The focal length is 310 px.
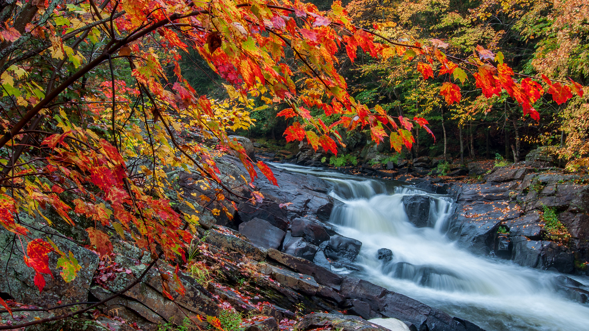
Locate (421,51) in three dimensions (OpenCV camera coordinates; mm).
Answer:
(644, -579, 1543)

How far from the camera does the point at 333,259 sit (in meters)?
9.20

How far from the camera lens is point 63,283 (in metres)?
2.65

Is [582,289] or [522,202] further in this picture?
[522,202]

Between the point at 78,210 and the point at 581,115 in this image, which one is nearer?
the point at 78,210

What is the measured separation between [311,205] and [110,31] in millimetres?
10832

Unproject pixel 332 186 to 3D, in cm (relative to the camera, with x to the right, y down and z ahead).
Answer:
(178, 101, 1438)

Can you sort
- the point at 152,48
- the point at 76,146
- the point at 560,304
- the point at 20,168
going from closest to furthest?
the point at 76,146, the point at 20,168, the point at 152,48, the point at 560,304

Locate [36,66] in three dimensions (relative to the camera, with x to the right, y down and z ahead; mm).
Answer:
(-2414, -930, 2859)

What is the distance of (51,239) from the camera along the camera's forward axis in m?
2.53

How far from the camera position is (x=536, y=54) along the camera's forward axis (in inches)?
432

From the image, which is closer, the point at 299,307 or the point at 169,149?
the point at 169,149

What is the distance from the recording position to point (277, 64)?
1.68 metres

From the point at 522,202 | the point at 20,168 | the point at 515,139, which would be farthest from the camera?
the point at 515,139

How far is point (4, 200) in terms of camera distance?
62.9 inches

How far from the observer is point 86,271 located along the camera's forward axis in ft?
9.15

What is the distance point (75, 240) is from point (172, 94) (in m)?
2.47

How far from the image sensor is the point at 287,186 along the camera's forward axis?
41.2 feet

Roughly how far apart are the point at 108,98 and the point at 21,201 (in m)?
2.68

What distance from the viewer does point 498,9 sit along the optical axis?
16.9m

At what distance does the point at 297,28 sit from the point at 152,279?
10.1 ft

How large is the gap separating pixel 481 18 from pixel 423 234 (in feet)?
32.2

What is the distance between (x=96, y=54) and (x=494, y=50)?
15.6 metres
